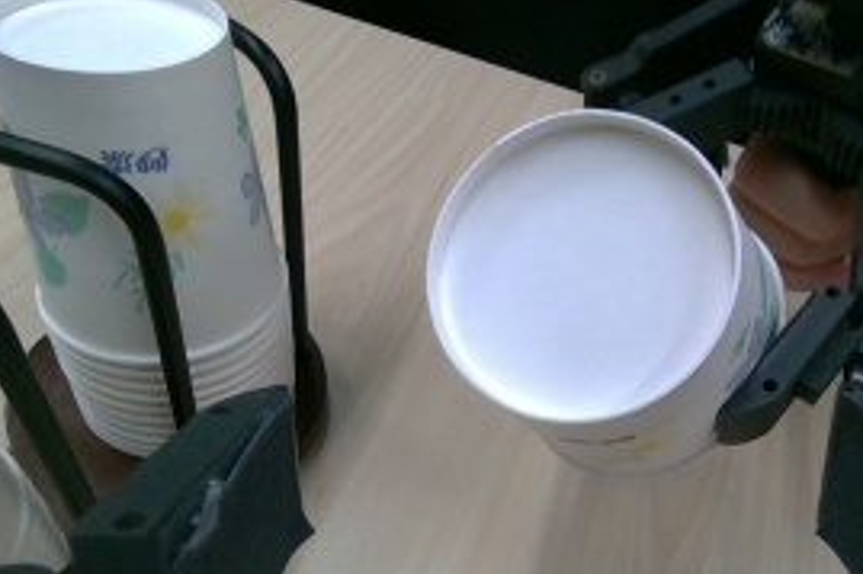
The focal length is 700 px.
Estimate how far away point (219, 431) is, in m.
0.083
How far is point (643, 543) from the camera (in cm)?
26.0
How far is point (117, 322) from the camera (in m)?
0.186
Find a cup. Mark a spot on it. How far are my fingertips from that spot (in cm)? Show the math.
Where the fingertips would meet: pixel (554, 424), depth ~ 11.4 cm
Cup: pixel (611, 306), depth ~ 11.6 cm
Ahead = object depth - fingertip depth = 11.6 - 11.4 = 0.2 cm
Right of the fingertips ~ 1.0 cm
Down from the fingertips ~ -2.0 cm
Distance = sqrt(ahead**2 + right**2 + down**2) = sqrt(0.2**2 + 1.0**2 + (-2.0)**2) = 2.2 cm
